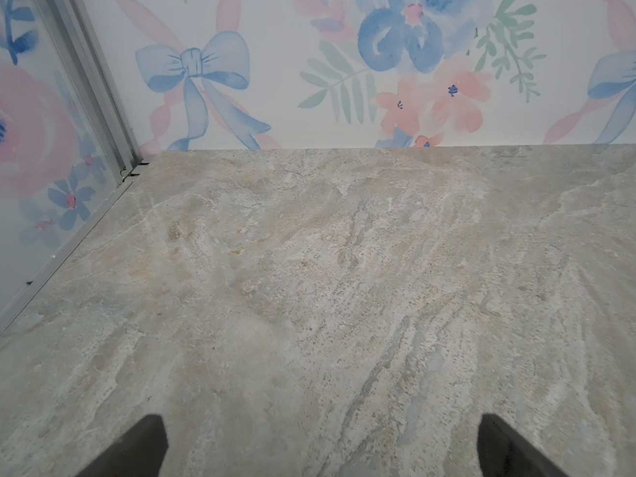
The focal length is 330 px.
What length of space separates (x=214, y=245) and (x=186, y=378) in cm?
12.5

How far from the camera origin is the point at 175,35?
396 millimetres

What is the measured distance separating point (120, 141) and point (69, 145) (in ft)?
0.206

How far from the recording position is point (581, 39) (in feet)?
1.246

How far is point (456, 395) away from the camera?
7.65 inches

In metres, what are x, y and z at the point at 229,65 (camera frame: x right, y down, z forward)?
(-0.111, -0.202, 0.413)

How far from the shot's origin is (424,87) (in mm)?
418

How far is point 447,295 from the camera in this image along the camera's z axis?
25.0 cm

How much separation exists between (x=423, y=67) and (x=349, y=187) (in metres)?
0.177

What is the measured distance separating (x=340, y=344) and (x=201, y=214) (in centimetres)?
20.6

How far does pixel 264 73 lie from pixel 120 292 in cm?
29.3

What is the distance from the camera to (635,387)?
0.631 ft

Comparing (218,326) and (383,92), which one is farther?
(383,92)

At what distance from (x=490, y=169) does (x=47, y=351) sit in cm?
44.7

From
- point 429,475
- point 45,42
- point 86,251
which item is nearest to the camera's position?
point 429,475

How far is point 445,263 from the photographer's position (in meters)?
0.276

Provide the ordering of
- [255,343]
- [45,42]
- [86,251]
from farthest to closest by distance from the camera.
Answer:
1. [45,42]
2. [86,251]
3. [255,343]

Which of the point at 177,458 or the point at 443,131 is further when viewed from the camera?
the point at 443,131

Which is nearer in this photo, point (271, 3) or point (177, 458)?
point (177, 458)

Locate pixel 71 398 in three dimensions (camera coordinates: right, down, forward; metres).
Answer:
(-0.155, 0.094, 0.207)

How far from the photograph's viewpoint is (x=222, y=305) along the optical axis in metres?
0.254

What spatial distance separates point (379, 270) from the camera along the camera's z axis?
273mm

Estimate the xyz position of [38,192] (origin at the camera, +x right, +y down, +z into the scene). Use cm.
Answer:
(-29.3, -4.6, 34.8)
